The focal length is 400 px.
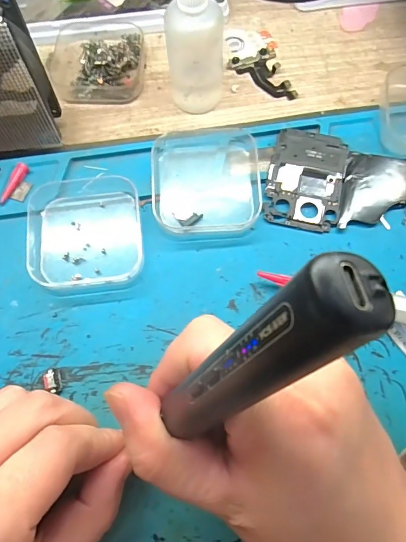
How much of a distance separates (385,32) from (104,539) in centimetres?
37.1

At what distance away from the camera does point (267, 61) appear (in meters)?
0.289

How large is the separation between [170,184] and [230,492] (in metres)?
0.170

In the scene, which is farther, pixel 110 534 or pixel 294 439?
pixel 110 534

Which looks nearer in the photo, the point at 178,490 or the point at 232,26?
the point at 178,490

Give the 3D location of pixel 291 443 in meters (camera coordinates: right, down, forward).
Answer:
(0.026, 0.051, 0.117)

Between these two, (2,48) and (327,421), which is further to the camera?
(2,48)

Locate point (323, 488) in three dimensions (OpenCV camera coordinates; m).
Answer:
(0.036, 0.064, 0.117)

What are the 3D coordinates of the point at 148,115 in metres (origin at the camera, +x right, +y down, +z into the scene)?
(-0.038, -0.108, 0.276)

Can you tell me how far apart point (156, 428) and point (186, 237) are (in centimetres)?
12.3

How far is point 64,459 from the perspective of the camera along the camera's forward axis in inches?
5.84

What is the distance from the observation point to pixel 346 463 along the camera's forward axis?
12.1cm

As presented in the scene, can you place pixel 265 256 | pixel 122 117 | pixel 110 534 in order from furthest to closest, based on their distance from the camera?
pixel 122 117 → pixel 265 256 → pixel 110 534

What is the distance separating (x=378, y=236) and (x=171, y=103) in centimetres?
16.5

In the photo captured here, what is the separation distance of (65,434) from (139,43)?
0.257m

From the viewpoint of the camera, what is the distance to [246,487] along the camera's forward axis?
0.131 m

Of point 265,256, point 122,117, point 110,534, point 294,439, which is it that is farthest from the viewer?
point 122,117

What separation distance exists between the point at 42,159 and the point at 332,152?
183 millimetres

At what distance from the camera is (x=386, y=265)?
22.7 centimetres

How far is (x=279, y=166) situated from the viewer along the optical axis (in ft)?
0.806

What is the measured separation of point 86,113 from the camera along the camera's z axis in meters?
0.279

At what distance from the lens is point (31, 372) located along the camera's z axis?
208 mm

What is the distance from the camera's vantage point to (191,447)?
0.454ft
